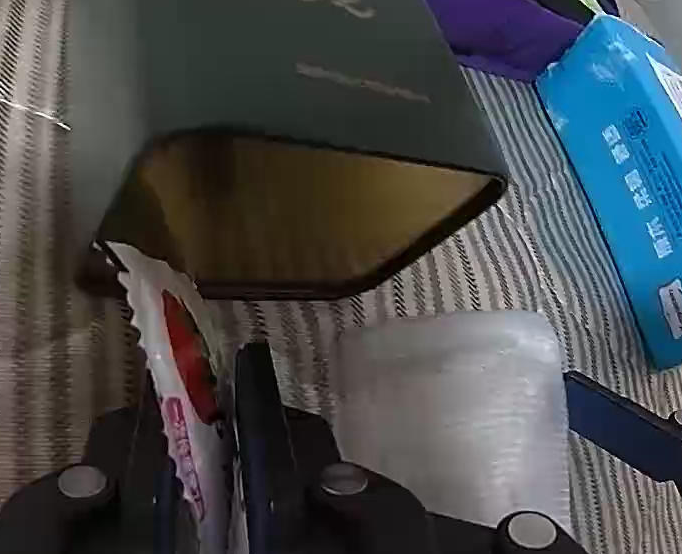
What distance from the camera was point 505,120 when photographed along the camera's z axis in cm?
26.6

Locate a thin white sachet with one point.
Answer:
(182, 391)

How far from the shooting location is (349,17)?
113mm

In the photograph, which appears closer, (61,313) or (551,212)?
(61,313)

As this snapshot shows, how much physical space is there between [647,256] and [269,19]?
0.21m

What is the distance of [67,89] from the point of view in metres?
0.14

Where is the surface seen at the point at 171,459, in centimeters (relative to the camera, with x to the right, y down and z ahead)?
(-2.4, 2.7, 8.5)

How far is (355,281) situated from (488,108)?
144 millimetres

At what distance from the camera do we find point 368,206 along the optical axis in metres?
0.12

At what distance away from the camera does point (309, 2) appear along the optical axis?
0.355 feet

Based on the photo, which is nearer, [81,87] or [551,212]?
[81,87]

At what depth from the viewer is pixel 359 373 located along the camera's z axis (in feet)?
0.52

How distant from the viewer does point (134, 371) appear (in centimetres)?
12.6

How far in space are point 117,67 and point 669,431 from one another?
7.27 inches

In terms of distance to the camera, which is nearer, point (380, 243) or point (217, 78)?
point (217, 78)

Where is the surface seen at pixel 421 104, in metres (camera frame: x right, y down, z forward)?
(0.016, -0.032, 0.113)

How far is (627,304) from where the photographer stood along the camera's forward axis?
0.849ft

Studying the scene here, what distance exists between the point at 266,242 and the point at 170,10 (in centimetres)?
5.1
